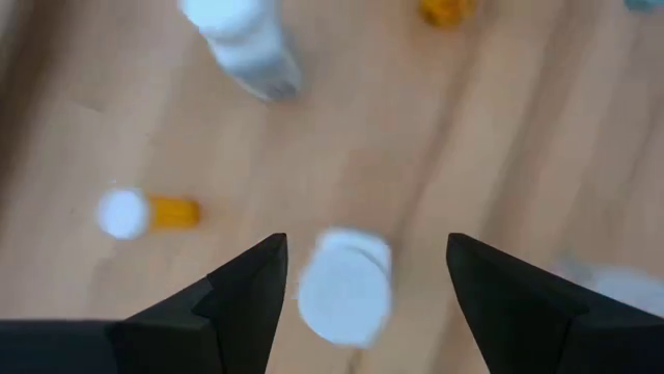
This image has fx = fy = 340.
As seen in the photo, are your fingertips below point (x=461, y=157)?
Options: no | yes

yes

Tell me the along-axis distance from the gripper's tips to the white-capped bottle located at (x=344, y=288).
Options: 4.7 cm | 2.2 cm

2.2 cm

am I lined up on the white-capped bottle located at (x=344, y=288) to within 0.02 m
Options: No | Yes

No

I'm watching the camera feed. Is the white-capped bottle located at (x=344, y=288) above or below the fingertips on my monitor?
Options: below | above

below

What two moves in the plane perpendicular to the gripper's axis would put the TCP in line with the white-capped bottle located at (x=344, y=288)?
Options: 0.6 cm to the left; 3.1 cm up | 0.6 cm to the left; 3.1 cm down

0.6 cm to the left; 3.1 cm down

